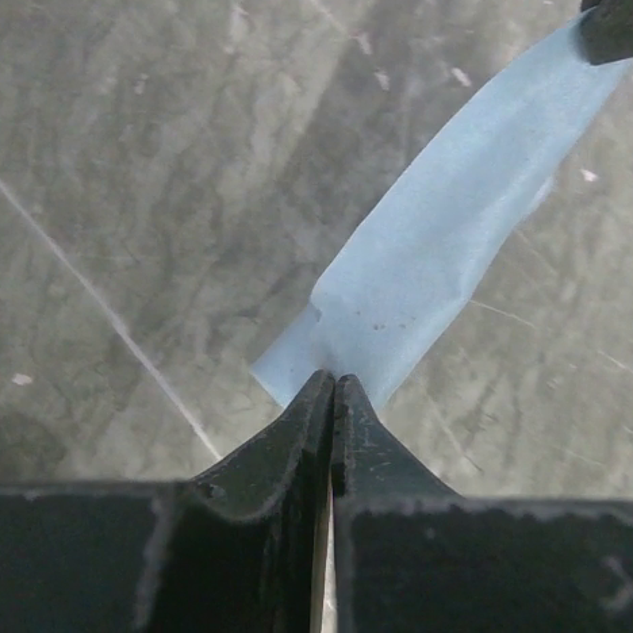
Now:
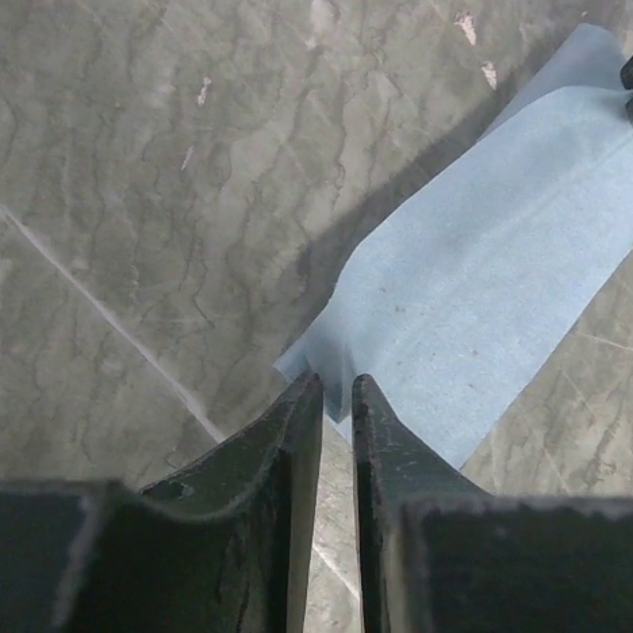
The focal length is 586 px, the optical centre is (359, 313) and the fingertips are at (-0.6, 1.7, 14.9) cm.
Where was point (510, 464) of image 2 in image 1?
[395, 405]
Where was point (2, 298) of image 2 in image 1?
out of view
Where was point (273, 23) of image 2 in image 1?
[199, 34]
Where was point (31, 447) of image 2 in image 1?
out of view
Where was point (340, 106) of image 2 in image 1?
[251, 99]
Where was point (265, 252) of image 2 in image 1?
[185, 209]
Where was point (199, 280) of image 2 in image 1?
[129, 228]
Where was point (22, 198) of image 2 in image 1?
out of view
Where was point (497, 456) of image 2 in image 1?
[387, 400]
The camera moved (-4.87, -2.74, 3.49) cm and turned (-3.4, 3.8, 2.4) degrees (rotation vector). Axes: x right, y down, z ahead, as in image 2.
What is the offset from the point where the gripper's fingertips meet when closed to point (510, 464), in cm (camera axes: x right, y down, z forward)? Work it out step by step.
Same point in image 1: (395, 405)
Lens distortion: small
Corrected for the turn = (395, 405) rotated by (3.4, -3.8, -2.4) degrees = (359, 369)
Shift in x = 359 - 510 = -151 px
Pixels from centre = 359 - 359 = 0 px
Depth = (focal length * move right - pixels from centre * move ahead) / shift = (586 * (-4.87) - 0 * 3.49) / (-151) = (-2853.82 - 0) / (-151) = -2853.82 / (-151) = 18.9 cm
Right of the camera = (x - centre x) * depth / focal length = (510 - 359) * 18.9 / 586 = 4.9 cm
Down from the camera = (y - centre y) * depth / focal length = (464 - 313) * 18.9 / 586 = 4.9 cm
Offset = (right, down, depth) - fingertips = (4.9, 4.9, 18.9) - (-0.6, 1.7, 14.9) = (5.5, 3.2, 4.0) cm
If I closed now, would that point be between the fingertips? no
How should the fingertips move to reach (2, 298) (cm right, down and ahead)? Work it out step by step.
Same point in image 1: out of view, so can't triangulate
Estimated depth: about 13.7 cm
Right of the camera: about -8.5 cm
Down from the camera: about -0.4 cm
Offset = (right, down, depth) - fingertips = (-8.5, -0.4, 13.7) - (-0.6, 1.7, 14.9) = (-7.9, -2.1, -1.2) cm
If I closed now, would that point be between the fingertips? no
